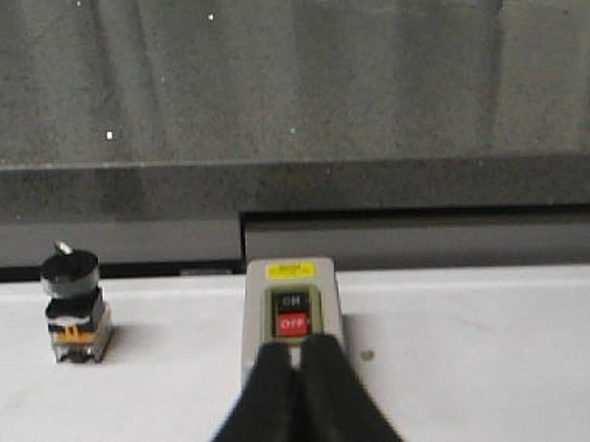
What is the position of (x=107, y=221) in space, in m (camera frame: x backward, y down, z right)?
(-0.557, 0.000, -0.136)

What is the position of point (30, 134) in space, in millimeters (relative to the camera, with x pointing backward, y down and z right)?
(-574, -66, -199)

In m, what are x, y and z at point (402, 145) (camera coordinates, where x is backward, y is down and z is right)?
(-0.537, -0.054, 0.076)

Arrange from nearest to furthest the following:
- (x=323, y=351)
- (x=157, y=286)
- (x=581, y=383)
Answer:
(x=323, y=351) < (x=581, y=383) < (x=157, y=286)

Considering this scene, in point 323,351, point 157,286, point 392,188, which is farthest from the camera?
point 157,286

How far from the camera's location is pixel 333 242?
0.571m

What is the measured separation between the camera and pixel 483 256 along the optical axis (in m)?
0.577

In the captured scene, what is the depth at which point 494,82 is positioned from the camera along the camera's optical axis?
2.092ft

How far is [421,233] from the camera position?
0.566 metres

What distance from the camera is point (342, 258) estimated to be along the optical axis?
57.9 centimetres

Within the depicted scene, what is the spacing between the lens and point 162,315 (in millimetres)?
534

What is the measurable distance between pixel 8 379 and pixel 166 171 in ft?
0.543

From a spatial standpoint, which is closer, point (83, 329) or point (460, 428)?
point (460, 428)

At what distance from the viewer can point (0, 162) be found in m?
0.532

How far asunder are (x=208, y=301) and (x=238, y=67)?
24.8cm

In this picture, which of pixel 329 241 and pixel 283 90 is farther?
pixel 283 90

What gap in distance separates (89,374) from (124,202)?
121 millimetres

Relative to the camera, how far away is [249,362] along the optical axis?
1.368 feet

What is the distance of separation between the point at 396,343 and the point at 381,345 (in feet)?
0.034

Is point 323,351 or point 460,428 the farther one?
point 460,428

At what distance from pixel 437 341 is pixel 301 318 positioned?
0.110m

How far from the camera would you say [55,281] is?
459 mm

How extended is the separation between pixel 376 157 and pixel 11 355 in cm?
27.3
